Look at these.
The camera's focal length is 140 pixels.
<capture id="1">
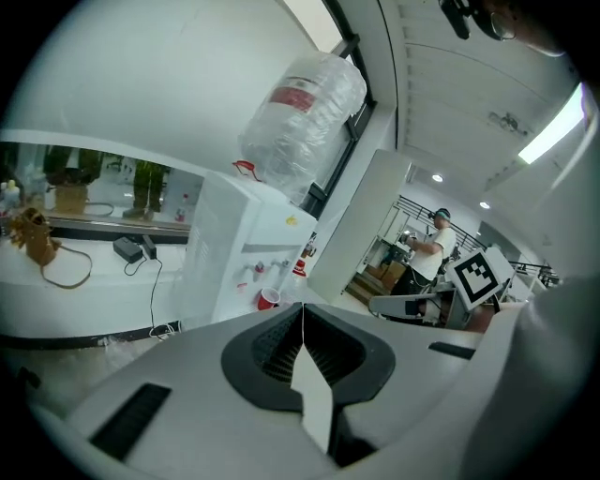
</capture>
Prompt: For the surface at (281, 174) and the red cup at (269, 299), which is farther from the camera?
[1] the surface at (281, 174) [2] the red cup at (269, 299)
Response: 2

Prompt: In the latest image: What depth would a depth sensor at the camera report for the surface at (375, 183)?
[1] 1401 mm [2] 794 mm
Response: 1

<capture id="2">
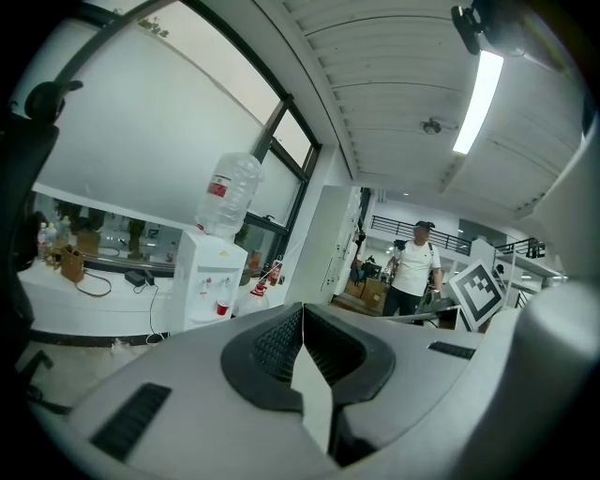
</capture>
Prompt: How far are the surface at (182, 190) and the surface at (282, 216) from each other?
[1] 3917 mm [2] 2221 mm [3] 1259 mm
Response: 3

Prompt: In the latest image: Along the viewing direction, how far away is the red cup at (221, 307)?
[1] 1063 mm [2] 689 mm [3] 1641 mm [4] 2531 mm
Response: 2

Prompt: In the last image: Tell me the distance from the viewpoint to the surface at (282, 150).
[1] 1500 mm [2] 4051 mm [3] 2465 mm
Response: 1

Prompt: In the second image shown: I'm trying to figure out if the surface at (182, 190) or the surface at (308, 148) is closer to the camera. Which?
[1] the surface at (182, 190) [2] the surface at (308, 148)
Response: 1

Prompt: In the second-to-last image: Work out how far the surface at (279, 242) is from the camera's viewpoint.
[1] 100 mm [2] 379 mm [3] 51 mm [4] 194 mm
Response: 2

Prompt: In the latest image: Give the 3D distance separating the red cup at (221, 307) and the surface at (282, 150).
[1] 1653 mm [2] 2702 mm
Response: 1

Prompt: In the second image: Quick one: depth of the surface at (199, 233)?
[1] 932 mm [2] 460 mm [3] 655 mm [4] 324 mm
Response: 3

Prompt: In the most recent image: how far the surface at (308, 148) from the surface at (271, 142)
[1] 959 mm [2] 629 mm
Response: 1

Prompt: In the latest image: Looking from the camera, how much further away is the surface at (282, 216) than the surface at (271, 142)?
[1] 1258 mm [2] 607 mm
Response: 2

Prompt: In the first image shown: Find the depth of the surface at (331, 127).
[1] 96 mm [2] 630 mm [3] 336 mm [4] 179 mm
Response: 3

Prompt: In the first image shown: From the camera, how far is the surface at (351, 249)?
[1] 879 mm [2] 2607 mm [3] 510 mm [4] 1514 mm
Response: 4

